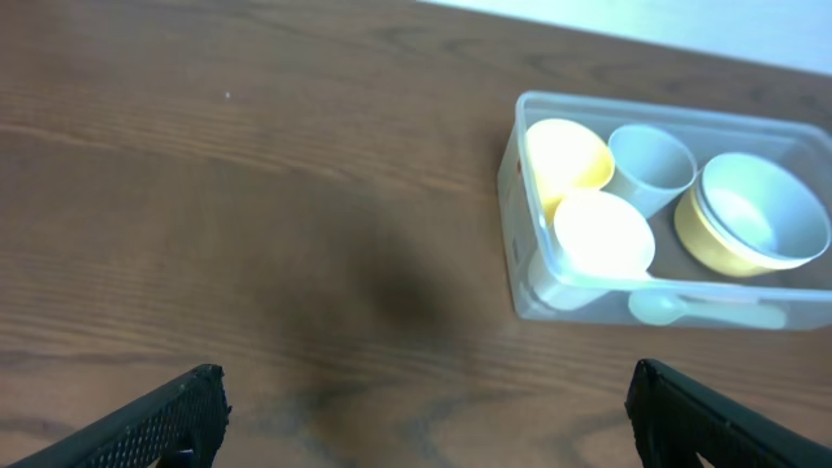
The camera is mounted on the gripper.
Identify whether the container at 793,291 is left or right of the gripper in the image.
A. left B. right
B. right
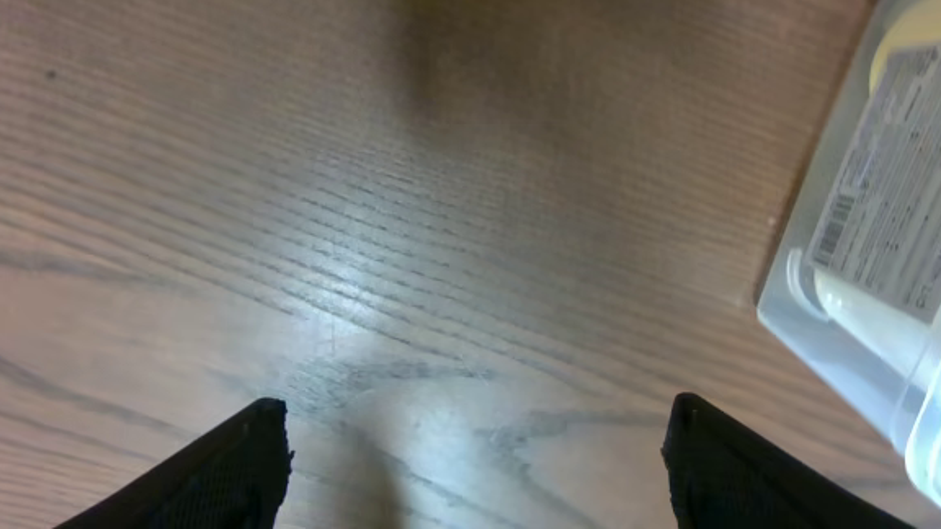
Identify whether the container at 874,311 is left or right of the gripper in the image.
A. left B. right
B. right
